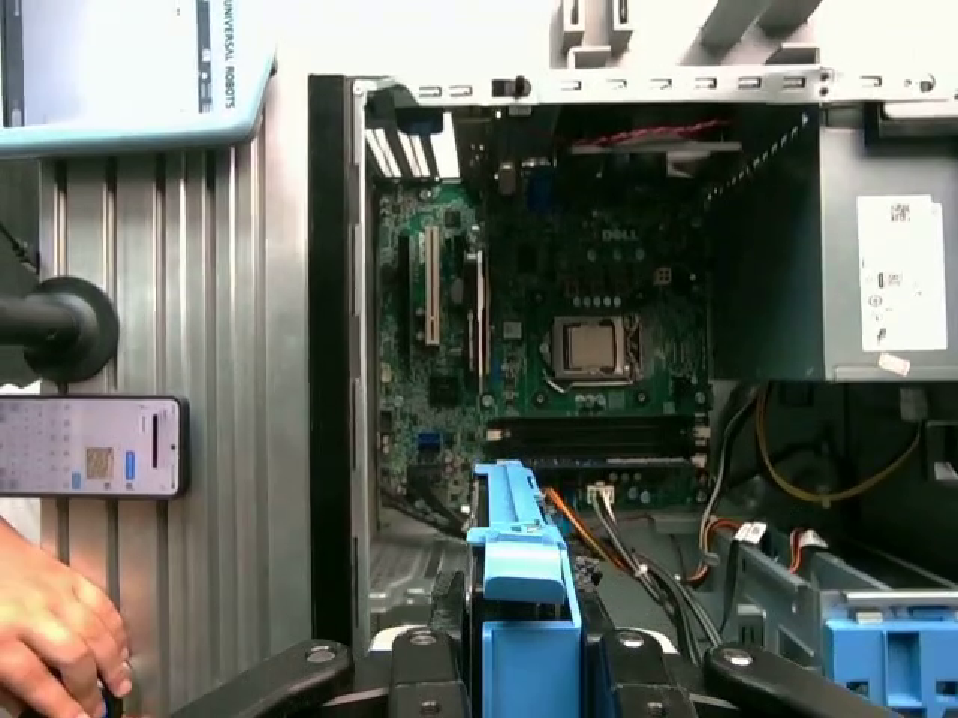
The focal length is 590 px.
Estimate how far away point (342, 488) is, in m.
0.285
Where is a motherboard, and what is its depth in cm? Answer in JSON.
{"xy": [544, 343], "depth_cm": 44.0}
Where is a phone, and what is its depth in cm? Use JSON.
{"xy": [111, 445], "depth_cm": 44.9}
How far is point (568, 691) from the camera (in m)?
0.121
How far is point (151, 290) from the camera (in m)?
0.462
